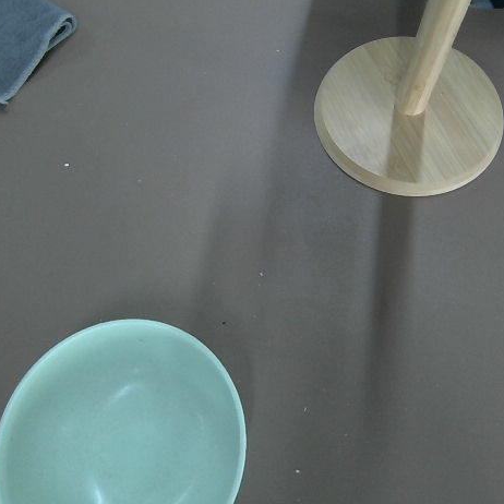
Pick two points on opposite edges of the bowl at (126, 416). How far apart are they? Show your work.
Actual size ≈ 13.0 cm
Edges: (4, 411), (242, 411)
Apparent size = 242 - 4 = 238 px
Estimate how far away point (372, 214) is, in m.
0.380
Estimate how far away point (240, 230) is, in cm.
37.7
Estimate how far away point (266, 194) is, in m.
0.389
